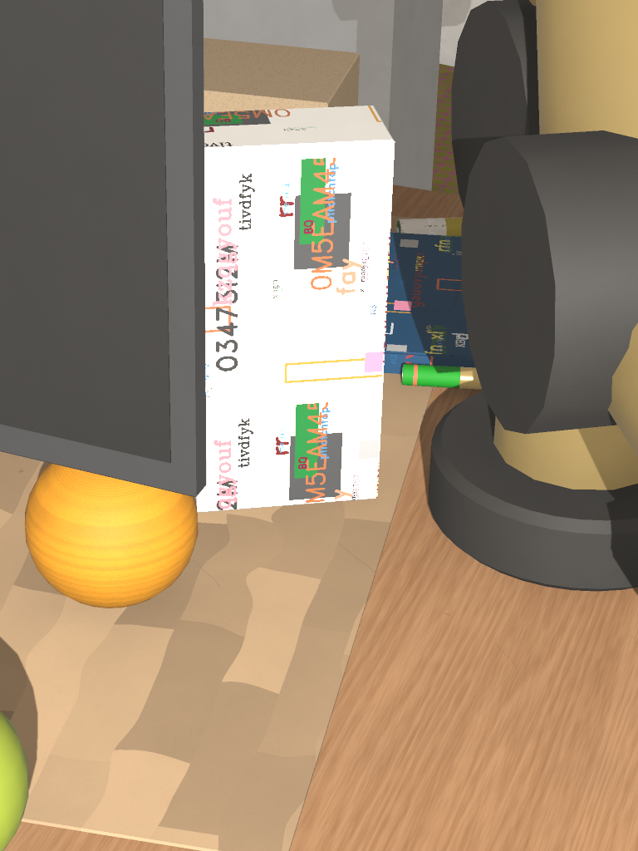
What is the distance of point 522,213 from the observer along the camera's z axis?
58.6 cm

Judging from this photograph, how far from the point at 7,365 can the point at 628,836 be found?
0.267 meters

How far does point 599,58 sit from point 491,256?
7.4cm

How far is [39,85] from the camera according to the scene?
560mm

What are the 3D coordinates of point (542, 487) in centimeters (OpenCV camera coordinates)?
(9.3, 2.6, 77.3)

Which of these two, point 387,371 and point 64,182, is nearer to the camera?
point 64,182

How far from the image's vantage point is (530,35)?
0.683 meters

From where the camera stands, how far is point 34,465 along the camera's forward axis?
84.1cm

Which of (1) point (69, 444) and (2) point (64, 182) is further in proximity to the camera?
(1) point (69, 444)

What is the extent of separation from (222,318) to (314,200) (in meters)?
0.063

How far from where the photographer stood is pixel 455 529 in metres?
0.786

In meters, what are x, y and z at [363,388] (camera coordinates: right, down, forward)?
(0.019, -0.016, 0.794)

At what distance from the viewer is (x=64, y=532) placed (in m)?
0.713

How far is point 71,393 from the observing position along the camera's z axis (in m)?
0.611

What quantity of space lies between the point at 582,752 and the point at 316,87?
48.7 centimetres

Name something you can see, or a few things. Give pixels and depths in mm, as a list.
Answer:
- battery (440,376): 907 mm

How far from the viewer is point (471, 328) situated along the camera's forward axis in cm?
65.1

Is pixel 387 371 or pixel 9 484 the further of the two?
pixel 387 371
